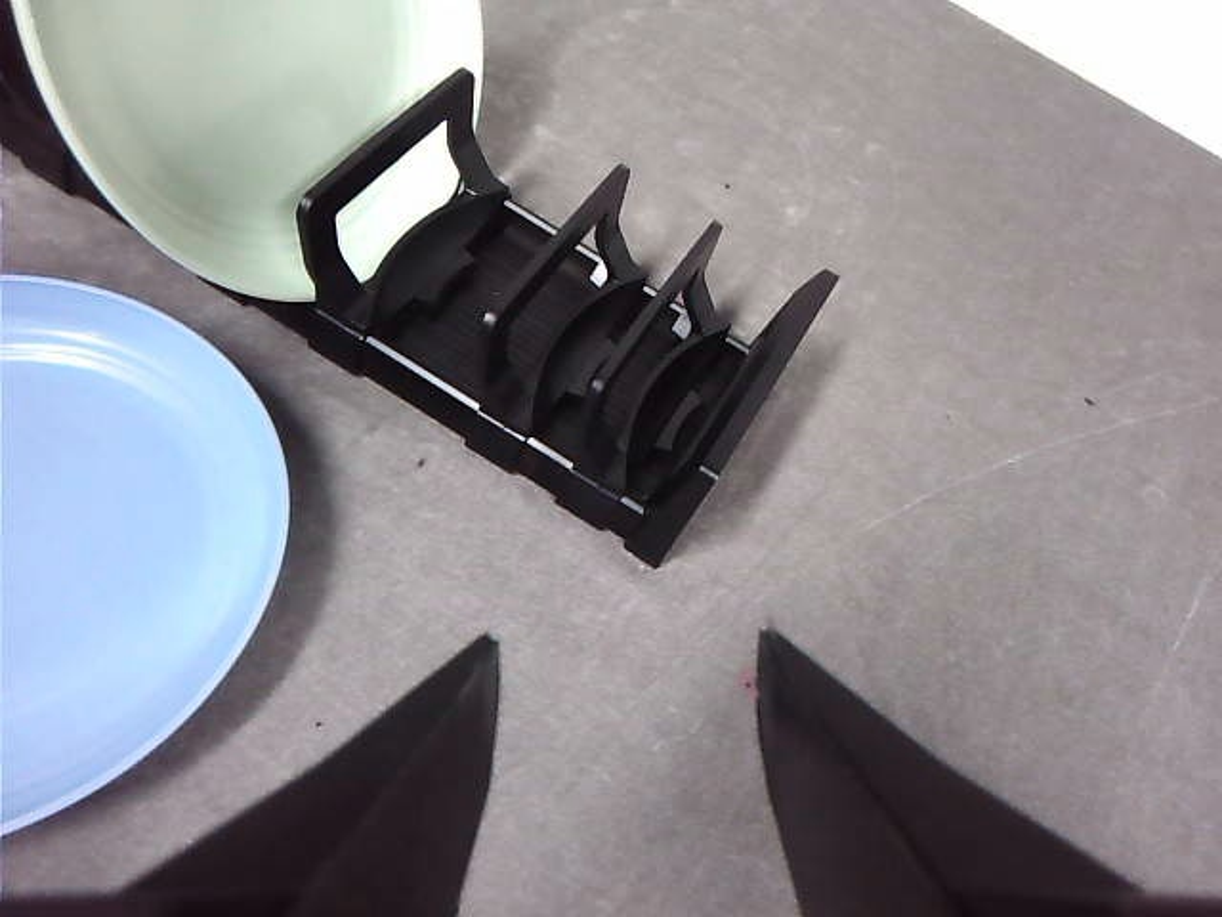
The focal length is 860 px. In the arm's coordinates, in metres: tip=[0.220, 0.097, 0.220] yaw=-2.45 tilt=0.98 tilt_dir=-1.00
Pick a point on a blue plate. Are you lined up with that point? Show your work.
Blue plate: at (146, 478)
Spot straight below the gripper: (511, 877)
Gap right in the image ≈ -0.144 m
Gap up in the image ≈ 0.121 m
Image right, in the arm's axes = (cos(yaw), sin(yaw)) = (cos(-2.45), sin(-2.45)) = (-0.770, -0.638)
Image up, in the arm's axes = (-sin(yaw), cos(yaw)) = (0.638, -0.770)
Move = gap right * image right + gap up * image up = -0.144 * (-0.770, -0.638) + 0.121 * (0.638, -0.770) = (0.188, -0.001) m
New position = tip + move = (0.220, 0.097) + (0.188, -0.001) = (0.408, 0.096) m
Distance to move = sqrt(0.188^2 + (-0.001)^2) = 0.188 m
Lined up (within 0.02 m)? 0.188 >= 0.02, so no
